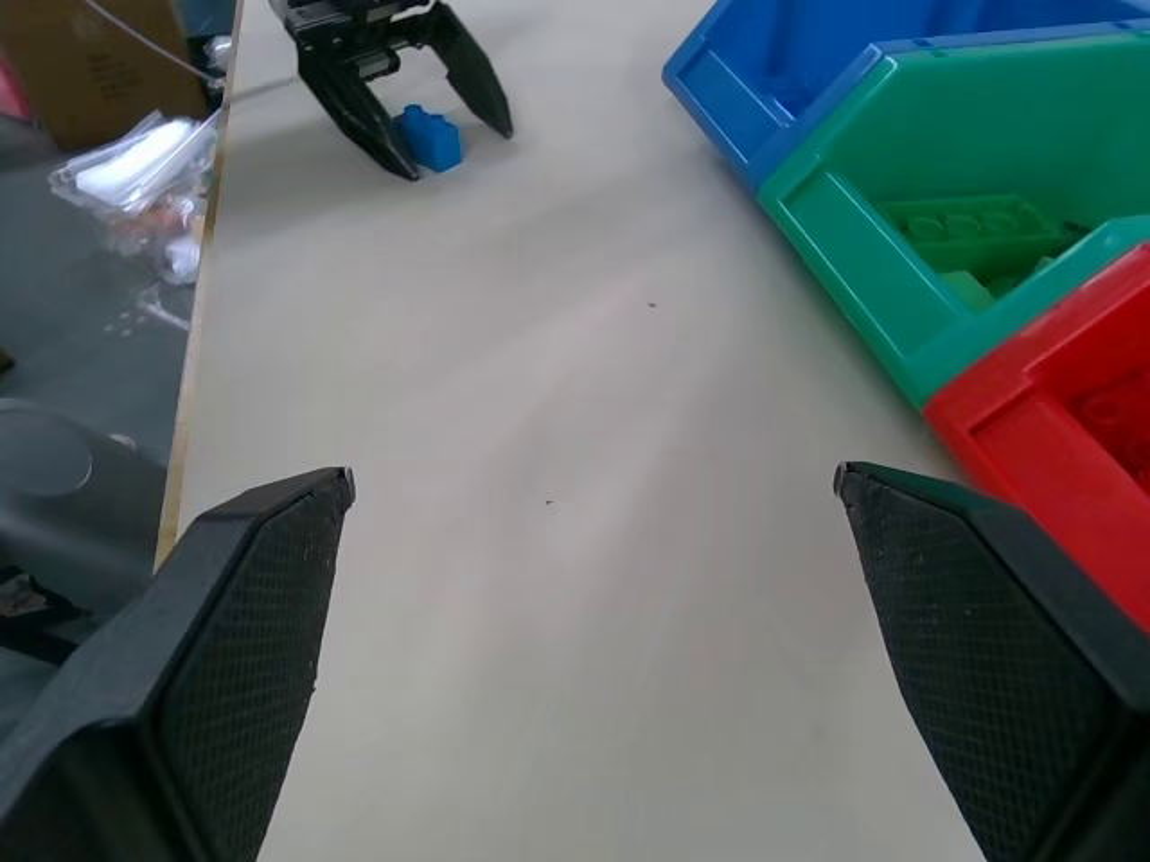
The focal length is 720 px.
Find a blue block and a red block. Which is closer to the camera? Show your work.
Blue block: at (433, 142), depth: about 33.7 cm
Red block: at (1044, 421), depth: about 19.0 cm
Compare the depths: 19.0 < 33.7
Answer: red block
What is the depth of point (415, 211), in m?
0.340
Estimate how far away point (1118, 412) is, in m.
0.197
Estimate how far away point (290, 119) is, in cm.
40.3
